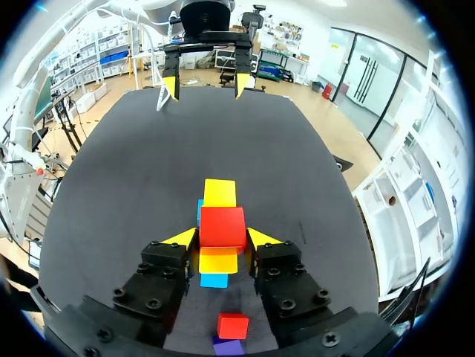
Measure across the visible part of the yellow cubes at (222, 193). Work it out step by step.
Real size ~ 3.1 cm
Edge pixels: (204, 192), (236, 194)
Size in the image = sqrt((236 - 204)**2 + (194 - 192)**2) = 32 px
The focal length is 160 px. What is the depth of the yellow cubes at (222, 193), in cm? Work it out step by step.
Depth = focal length * real size / size in the image = 160 * 3.1 / 32 = 15.5 cm
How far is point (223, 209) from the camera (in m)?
0.112
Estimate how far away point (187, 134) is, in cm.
33.5
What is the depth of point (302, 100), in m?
2.796
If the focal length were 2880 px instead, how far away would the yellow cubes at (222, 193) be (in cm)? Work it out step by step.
Depth = focal length * real size / size in the image = 2880 * 3.1 / 32 = 279.0 cm
